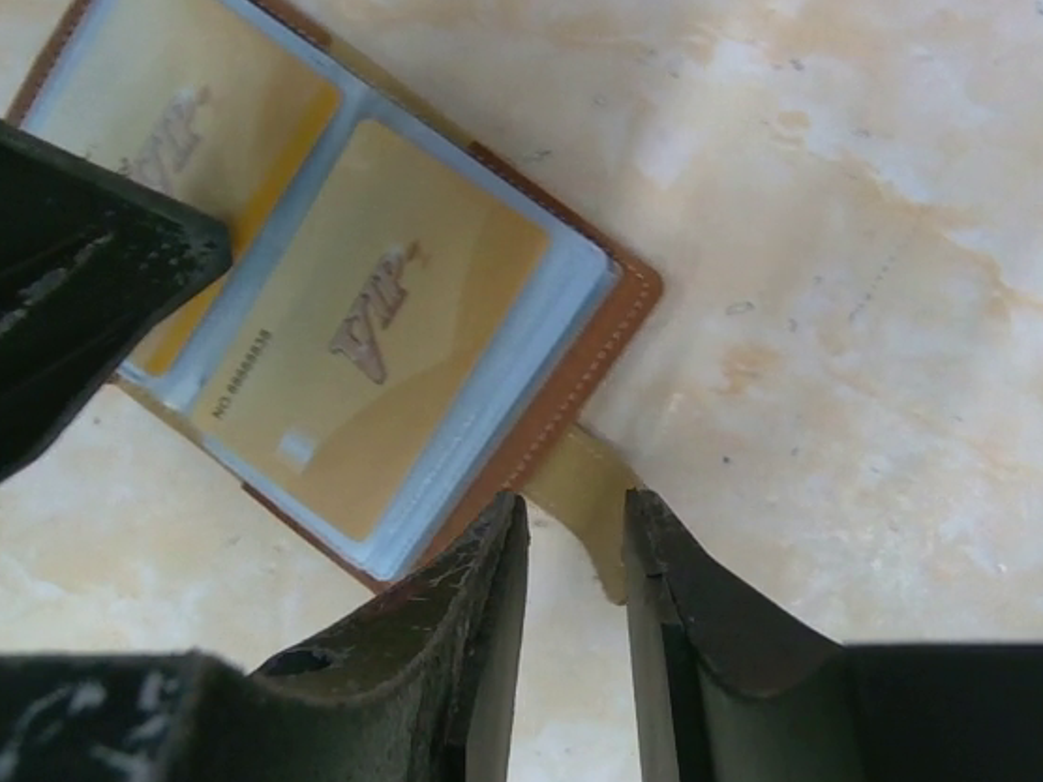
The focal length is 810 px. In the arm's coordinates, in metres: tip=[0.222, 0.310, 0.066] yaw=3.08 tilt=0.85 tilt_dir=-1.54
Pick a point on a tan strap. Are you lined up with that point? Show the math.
Tan strap: pixel (578, 484)
Going straight down, the gripper lands at: (601, 469)
Offset right in the picture ≈ -0.006 m
Offset up in the picture ≈ -0.004 m
Picture right, in the arm's axes = (cos(yaw), sin(yaw)) = (cos(3.08), sin(3.08)) = (-0.998, 0.062)
Picture up, in the arm's axes = (-sin(yaw), cos(yaw)) = (-0.062, -0.998)
Move = offset right · picture right + offset up · picture up = -0.006 · (-0.998, 0.062) + (-0.004) · (-0.062, -0.998) = (0.006, 0.004) m
Target = tip + move = (0.222, 0.310) + (0.006, 0.004) = (0.228, 0.314) m
Length of the move = √(0.006² + 0.004²) = 0.007 m
Lined up (within 0.02 m)? 0.007 < 0.02, so yes
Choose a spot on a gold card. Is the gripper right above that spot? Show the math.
Gold card: pixel (396, 282)
Going straight down, the gripper lands at: (601, 469)
Offset right in the picture ≈ -0.047 m
Offset up in the picture ≈ 0.044 m
Picture right, in the arm's axes = (cos(yaw), sin(yaw)) = (cos(3.08), sin(3.08)) = (-0.998, 0.062)
Picture up, in the arm's axes = (-sin(yaw), cos(yaw)) = (-0.062, -0.998)
Move = offset right · picture right + offset up · picture up = -0.047 · (-0.998, 0.062) + 0.044 · (-0.062, -0.998) = (0.044, -0.047) m
Target = tip + move = (0.222, 0.310) + (0.044, -0.047) = (0.266, 0.263) m
Length of the move = √(0.044² + (-0.047)²) = 0.064 m
Lined up (within 0.02 m)? 0.064 ≥ 0.02, so no
